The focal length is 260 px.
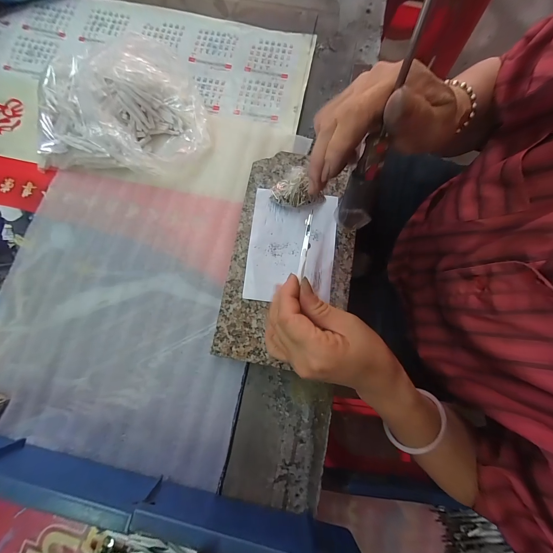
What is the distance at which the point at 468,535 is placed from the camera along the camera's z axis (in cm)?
39.4

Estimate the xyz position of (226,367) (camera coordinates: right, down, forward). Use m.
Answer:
(-0.056, 0.101, 0.293)

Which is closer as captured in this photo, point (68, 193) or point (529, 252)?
point (529, 252)

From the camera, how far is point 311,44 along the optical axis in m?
0.376

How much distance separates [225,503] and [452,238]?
0.368m

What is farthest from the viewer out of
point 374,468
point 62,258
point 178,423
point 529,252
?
point 374,468

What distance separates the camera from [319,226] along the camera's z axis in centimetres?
29.5

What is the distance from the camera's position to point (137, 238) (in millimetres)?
318

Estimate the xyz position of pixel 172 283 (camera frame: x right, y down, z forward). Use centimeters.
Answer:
(-12.2, 0.8, 31.0)

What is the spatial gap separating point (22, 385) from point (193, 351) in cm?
18.5

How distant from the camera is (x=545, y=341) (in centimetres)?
21.2

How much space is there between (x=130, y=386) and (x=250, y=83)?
41.7cm

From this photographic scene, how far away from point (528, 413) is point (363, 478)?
0.276 m

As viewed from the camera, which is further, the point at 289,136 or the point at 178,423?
the point at 289,136

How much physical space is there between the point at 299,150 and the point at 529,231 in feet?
0.836

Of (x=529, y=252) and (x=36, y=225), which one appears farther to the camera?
(x=36, y=225)

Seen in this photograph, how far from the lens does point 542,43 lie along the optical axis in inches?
9.28

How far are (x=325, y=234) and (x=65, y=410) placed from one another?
342mm

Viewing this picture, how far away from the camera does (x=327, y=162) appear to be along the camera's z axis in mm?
184

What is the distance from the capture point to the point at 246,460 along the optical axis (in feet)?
0.915

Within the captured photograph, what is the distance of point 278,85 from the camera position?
366 millimetres

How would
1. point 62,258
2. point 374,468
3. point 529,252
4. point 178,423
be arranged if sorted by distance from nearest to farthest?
point 529,252 < point 178,423 < point 62,258 < point 374,468

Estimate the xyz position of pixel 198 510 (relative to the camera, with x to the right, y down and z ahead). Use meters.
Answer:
(-0.067, 0.202, 0.227)
